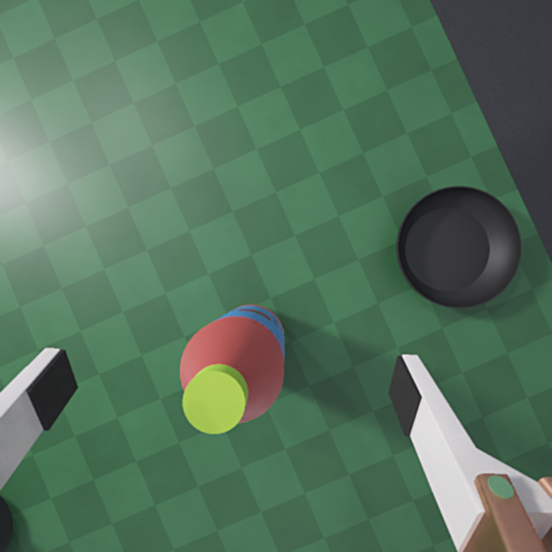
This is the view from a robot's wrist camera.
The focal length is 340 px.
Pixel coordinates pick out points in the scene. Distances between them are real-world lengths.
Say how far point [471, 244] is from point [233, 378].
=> About 0.284m
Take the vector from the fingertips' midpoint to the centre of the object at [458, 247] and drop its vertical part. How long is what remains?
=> About 0.188m
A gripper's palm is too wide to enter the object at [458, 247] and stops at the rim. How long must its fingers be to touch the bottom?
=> About 0.022m
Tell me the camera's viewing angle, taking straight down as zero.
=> About 2°
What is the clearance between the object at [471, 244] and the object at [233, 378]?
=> About 0.124m
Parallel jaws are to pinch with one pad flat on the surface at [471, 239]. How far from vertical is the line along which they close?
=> About 0°
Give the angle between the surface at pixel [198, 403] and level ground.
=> About 0°
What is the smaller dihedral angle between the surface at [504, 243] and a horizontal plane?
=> About 52°
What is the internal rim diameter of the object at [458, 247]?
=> About 0.111m
